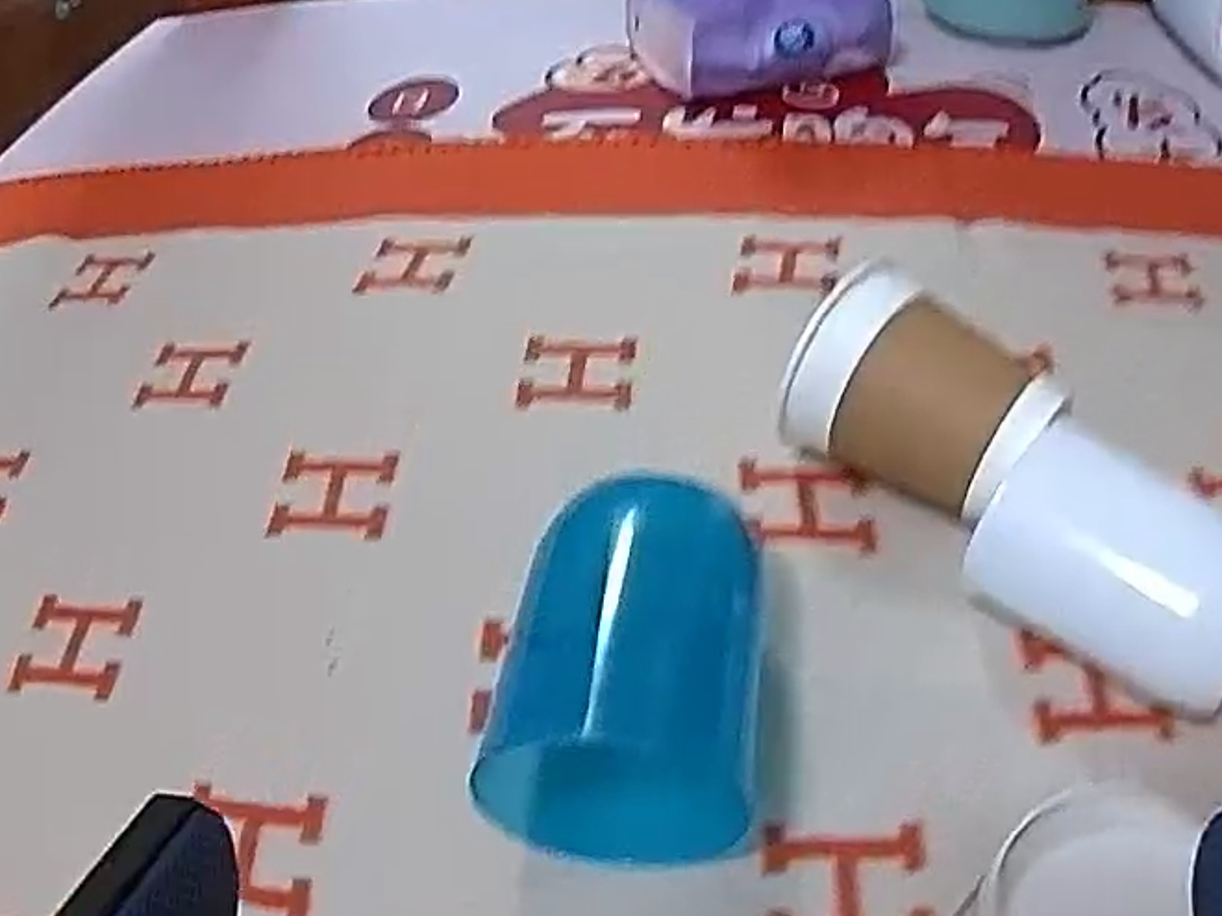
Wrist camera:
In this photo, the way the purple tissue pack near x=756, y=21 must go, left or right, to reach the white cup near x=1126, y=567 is right.
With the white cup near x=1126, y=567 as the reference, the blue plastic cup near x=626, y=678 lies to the left in the picture.
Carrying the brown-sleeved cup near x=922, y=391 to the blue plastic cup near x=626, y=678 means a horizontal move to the left in the frame.
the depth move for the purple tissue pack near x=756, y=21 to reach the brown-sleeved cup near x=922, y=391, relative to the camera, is closer
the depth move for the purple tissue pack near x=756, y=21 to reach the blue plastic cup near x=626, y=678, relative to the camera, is closer
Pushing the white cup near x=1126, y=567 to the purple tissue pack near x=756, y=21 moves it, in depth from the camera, farther
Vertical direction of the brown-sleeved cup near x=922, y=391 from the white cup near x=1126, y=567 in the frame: up
